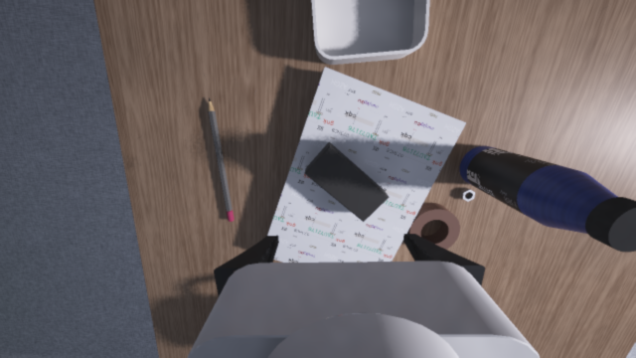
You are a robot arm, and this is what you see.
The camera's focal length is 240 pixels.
(1) Estimate the distance between the camera and pixel x=590, y=245.
Options: 107.3cm | 57.3cm | 30.5cm
Solution: 30.5cm
(2) please estimate depth for the block at x=346, y=182
Options: 16.9cm | 23.8cm
Solution: 23.8cm
(3) Estimate the real-world distance between the bottle at x=553, y=195 and pixel x=109, y=305.
Options: 303.1cm | 962.8cm | 540.2cm | 170.1cm
Solution: 170.1cm
(4) What is the true 3D distance from the block at x=346, y=182 to the nut at x=469, y=196?
Options: 46.0cm | 15.8cm | 22.6cm | 32.2cm
Solution: 15.8cm
(5) Could you estimate how far the bottle at x=553, y=195 is from the camera?
Options: 8.5cm | 17.0cm | 34.2cm | 68.8cm
Solution: 17.0cm
